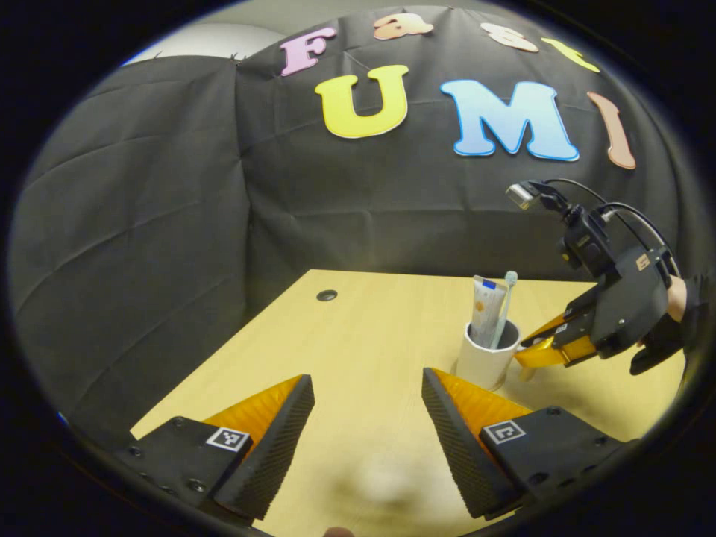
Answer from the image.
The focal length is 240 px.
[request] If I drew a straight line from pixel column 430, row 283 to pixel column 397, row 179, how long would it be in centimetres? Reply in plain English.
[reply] The distance is about 39.6 cm.
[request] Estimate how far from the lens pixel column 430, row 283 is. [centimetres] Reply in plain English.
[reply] It's 59.0 cm away.
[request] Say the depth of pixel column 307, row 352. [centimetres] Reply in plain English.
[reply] Close to 39.0 cm.
